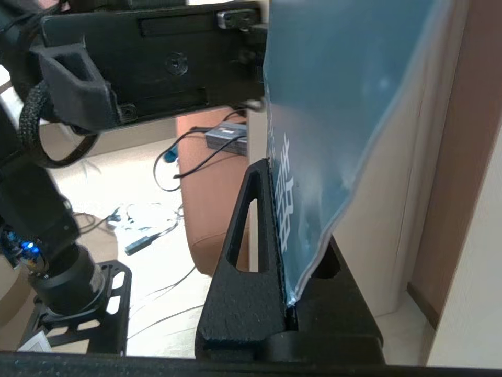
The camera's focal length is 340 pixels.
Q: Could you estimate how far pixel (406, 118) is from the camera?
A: 696 mm.
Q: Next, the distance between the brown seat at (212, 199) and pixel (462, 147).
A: 597 mm.
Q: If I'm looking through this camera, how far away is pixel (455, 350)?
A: 503 mm.
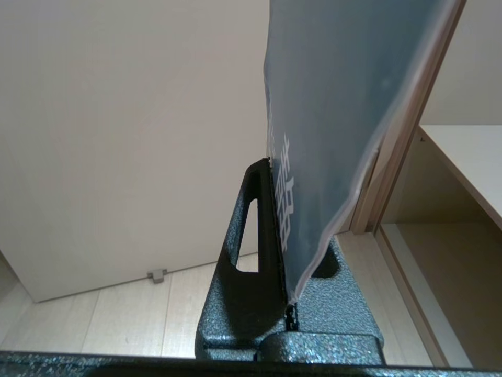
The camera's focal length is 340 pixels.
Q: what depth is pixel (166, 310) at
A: 858 mm.
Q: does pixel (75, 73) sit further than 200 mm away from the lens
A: Yes.
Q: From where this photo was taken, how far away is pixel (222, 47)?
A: 602 mm.
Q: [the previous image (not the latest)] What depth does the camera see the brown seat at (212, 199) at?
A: 874 mm.
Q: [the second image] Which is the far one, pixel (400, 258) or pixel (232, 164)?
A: Pixel (400, 258).
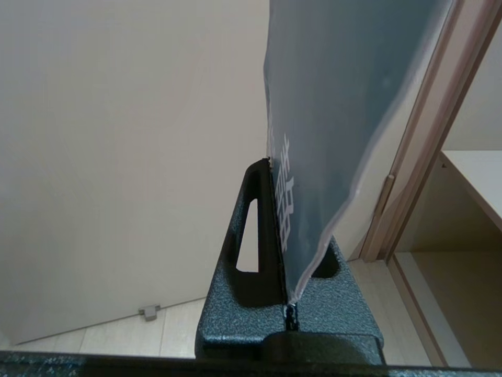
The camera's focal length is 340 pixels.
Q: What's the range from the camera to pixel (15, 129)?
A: 475 mm.
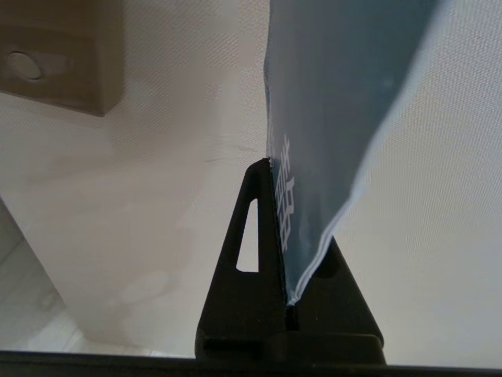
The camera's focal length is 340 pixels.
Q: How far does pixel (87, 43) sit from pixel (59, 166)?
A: 136 mm.
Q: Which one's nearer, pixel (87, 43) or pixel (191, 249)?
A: Pixel (87, 43).
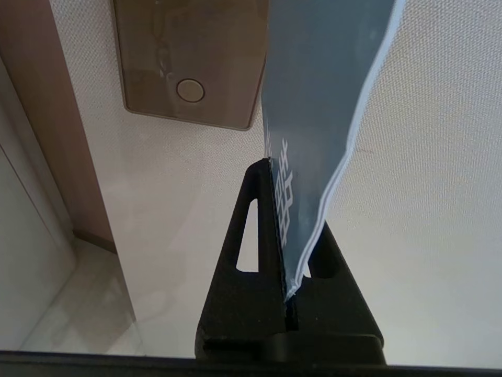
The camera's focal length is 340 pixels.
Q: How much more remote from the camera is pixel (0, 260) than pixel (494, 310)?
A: 273 mm.
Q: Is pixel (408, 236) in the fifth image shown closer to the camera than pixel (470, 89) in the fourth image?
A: No.
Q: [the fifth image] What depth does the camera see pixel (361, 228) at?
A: 267 mm.
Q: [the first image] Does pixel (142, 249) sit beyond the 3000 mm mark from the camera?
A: No.
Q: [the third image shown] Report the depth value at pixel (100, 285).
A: 734 mm.
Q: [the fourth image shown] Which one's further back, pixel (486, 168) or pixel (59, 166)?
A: Pixel (59, 166).
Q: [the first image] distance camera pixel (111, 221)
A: 1591 mm.
